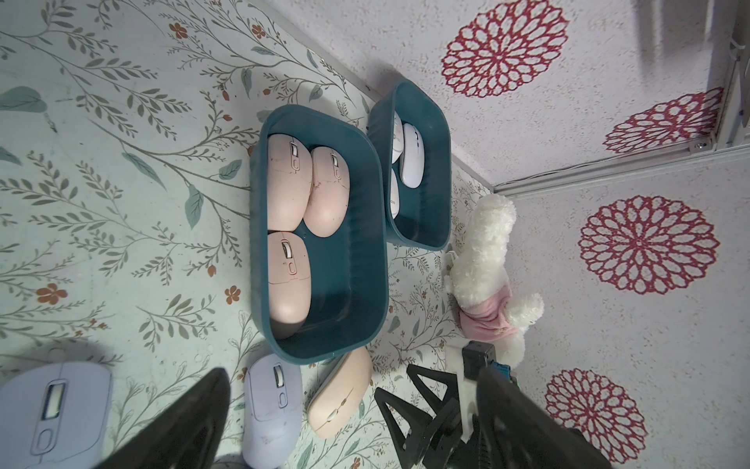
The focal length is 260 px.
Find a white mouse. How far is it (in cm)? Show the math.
Position in the image: (412, 160)
Edges: (410, 187), (415, 127)
Size in pixels = sqrt((415 - 410)^2 + (187 - 127)^2) = 60 px
Actual size: about 10.7 cm
Distance from the camera = focal length * actual size / size in pixels = 260 * 10.7 / 60 = 46.4 cm
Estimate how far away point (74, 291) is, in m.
0.197
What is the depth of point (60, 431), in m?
0.167
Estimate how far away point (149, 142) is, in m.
0.241
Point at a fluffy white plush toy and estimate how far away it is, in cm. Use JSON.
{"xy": [496, 315], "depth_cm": 46.9}
